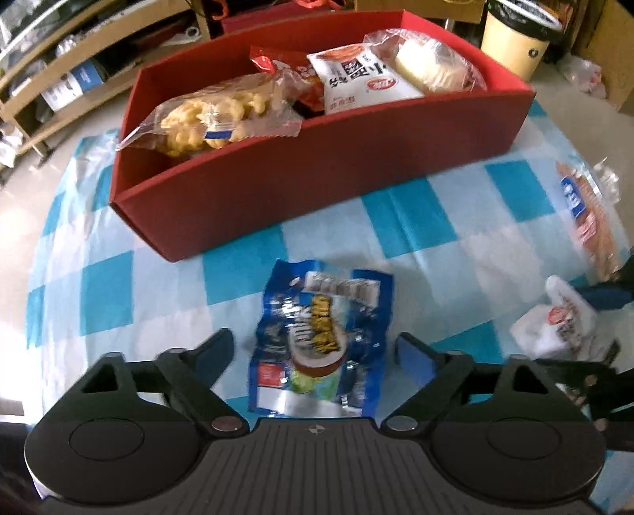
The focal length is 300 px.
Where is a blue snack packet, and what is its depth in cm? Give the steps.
Location: (321, 313)
Opposite edges: (256, 332), (385, 351)
Span in the image = √((385 − 256)² + (351 − 332)²) = 130 px
Physical span ≈ 6.5 cm
Depth = focal length × physical span / span in the image = 300 × 6.5 / 130 = 15.0 cm
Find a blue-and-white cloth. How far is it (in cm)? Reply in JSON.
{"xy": [119, 301], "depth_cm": 17.1}
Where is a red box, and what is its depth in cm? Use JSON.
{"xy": [317, 174], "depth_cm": 15.9}
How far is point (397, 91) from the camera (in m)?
0.17
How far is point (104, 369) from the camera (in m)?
0.07
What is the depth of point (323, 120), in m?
0.13
